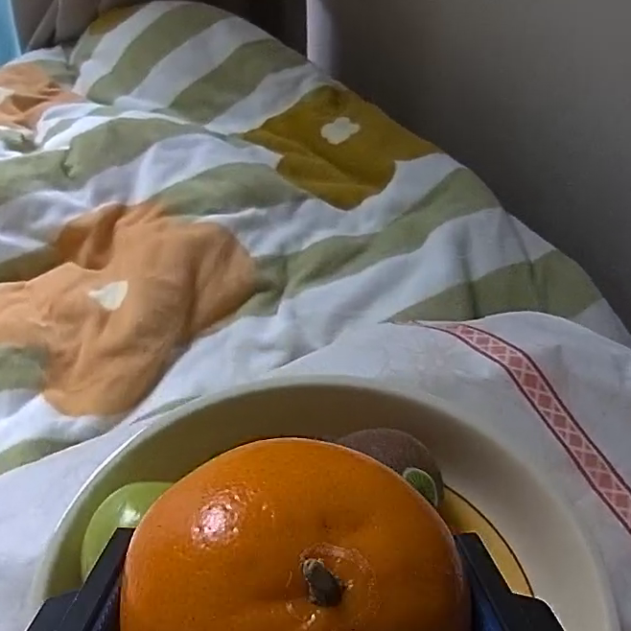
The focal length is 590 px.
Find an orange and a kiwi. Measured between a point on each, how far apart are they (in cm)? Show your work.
Orange: pixel (292, 594), depth ≈ 7.5 cm
Kiwi: pixel (409, 451), depth ≈ 20.2 cm
Difference in the image plane ≈ 4.0 cm
Depth difference = 20.2 - 7.5 = 12.7 cm
Total distance = √(difference in the image plane² + depth difference²) = √(4.0² + 12.7²) = 13.3 cm
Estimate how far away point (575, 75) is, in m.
0.664
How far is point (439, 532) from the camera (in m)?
0.091
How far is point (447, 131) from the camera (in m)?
0.945
